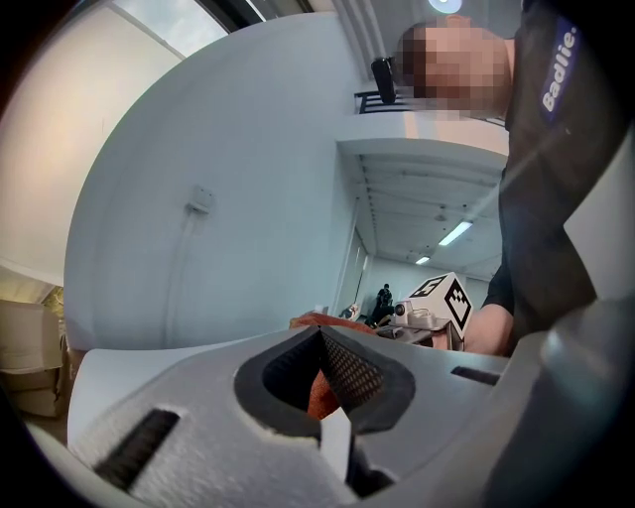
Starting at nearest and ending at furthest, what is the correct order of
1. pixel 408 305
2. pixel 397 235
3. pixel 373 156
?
pixel 408 305 → pixel 373 156 → pixel 397 235

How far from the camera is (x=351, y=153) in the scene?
1.419m

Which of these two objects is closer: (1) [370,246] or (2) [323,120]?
(2) [323,120]

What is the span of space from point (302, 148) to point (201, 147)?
0.682 meters

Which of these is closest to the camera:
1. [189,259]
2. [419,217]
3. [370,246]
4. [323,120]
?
[189,259]

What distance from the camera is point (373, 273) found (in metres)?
4.625

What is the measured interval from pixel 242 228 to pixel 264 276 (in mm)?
295

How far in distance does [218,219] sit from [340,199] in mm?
1474

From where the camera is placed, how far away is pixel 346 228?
214.1 centimetres

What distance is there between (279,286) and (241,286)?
0.296 metres

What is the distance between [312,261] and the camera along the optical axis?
128.8 centimetres

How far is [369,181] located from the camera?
2.149 metres

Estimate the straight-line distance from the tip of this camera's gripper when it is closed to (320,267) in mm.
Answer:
1378

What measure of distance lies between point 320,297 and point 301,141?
4.752ft

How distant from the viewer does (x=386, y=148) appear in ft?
3.991

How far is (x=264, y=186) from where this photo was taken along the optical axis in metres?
0.683

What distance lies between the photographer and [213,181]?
1.494ft

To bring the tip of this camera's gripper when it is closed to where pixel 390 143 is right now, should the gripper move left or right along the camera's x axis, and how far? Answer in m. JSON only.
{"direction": "right", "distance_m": 0.666}

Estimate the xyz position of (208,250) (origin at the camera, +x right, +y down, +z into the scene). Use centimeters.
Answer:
(-41.4, -0.9, 49.2)

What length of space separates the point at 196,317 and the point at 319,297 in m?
1.251

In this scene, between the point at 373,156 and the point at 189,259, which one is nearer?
the point at 189,259

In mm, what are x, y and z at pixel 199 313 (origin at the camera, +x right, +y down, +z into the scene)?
(-463, 236, 472)

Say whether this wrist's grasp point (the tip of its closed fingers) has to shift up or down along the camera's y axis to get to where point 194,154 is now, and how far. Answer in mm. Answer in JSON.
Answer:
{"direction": "up", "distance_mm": 386}

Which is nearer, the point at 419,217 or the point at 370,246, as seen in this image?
the point at 419,217

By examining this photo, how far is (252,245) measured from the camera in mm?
687

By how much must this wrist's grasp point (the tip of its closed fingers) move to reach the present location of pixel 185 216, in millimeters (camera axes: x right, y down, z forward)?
(-450, -173, 282)

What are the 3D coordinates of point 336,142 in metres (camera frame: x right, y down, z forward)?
(0.185, -1.125, 1.314)
